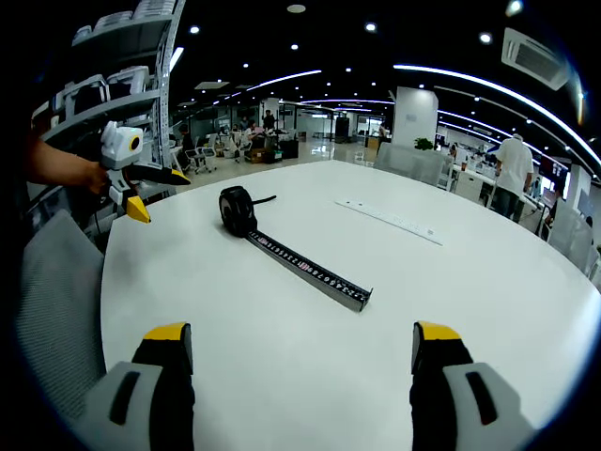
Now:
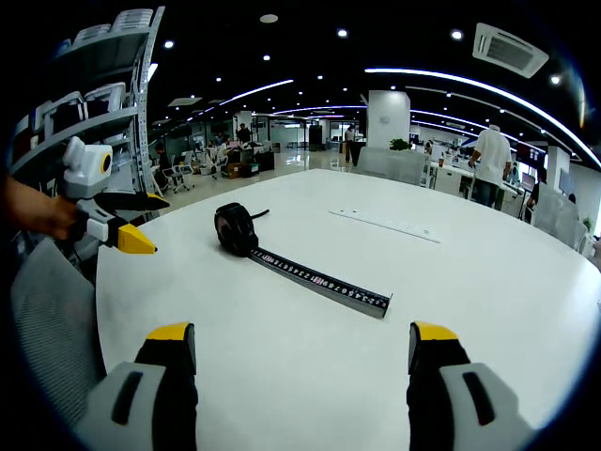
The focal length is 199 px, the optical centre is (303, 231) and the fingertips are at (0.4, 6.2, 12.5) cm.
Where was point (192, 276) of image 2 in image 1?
[191, 251]
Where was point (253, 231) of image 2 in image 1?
[252, 214]
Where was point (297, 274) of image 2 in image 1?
[286, 258]
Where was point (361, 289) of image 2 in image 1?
[343, 280]
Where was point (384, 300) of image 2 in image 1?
[364, 293]
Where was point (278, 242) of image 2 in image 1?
[279, 228]
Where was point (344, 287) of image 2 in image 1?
[327, 276]
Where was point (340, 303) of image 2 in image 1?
[322, 291]
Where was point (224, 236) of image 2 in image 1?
[226, 216]
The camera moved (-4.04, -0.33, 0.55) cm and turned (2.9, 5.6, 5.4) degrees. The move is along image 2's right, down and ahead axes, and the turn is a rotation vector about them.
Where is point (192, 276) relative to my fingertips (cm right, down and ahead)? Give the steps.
In image 1: (191, 251)
Lens distortion: noticeable, but triangulation still works here
Without the rotation = (191, 251) rotated by (-2.9, -5.6, -5.4) degrees = (166, 275)
Parallax in x = 166 - 192 = -26 px
Pixels from centre = 166 - 303 = -137 px
Depth = (focal length × move right - pixels from centre × move ahead) / parallax = (199 × (-4.04) - (-137) × 0.55) / (-26) = (-803.96 - (-75.35)) / (-26) = -728.61 / (-26) = 28.0 cm
Right of the camera ≈ -18.1 cm
Down from the camera ≈ 7.3 cm
Offset = (right, down, depth) - fingertips = (-18.1, 7.3, 28.0) - (0.4, 6.2, 12.5) = (-18.5, 1.1, 15.5) cm
Between the fingers? no
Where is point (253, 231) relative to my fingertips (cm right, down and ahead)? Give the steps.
In image 1: (252, 214)
Lens distortion: small
Without the rotation = (252, 214) rotated by (-2.9, -5.6, -5.4) degrees = (230, 230)
Parallax in x = 230 - 253 = -23 px
Pixels from centre = 230 - 303 = -73 px
Depth = (focal length × move right - pixels from centre × move ahead) / parallax = (199 × (-4.04) - (-73) × 0.55) / (-23) = (-803.96 - (-40.15)) / (-23) = -763.81 / (-23) = 33.2 cm
Right of the camera ≈ -8.7 cm
Down from the camera ≈ 0.0 cm
Offset = (right, down, depth) - fingertips = (-8.7, 0.0, 33.2) - (0.4, 6.2, 12.5) = (-9.1, -6.2, 20.7) cm
Between the fingers? no
